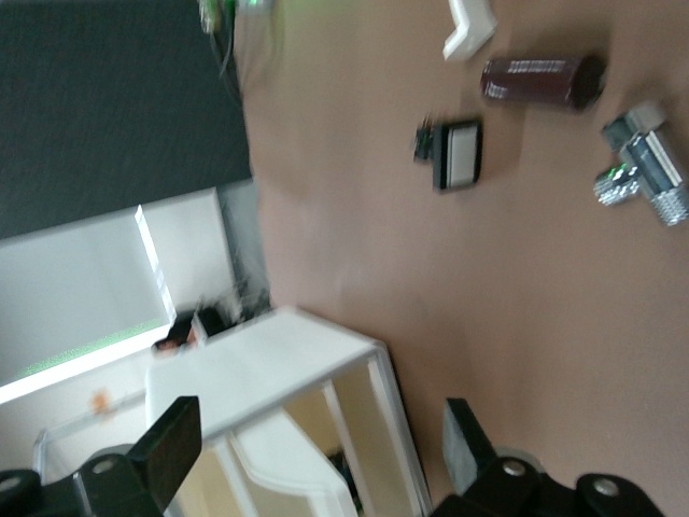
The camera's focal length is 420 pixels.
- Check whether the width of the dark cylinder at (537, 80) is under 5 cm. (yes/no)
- Yes.
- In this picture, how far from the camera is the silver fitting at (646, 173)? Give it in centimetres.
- 20.2 cm.
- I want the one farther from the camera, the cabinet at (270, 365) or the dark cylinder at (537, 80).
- The cabinet.
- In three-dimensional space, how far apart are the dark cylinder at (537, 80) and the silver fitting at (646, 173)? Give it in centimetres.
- 7.4 cm.
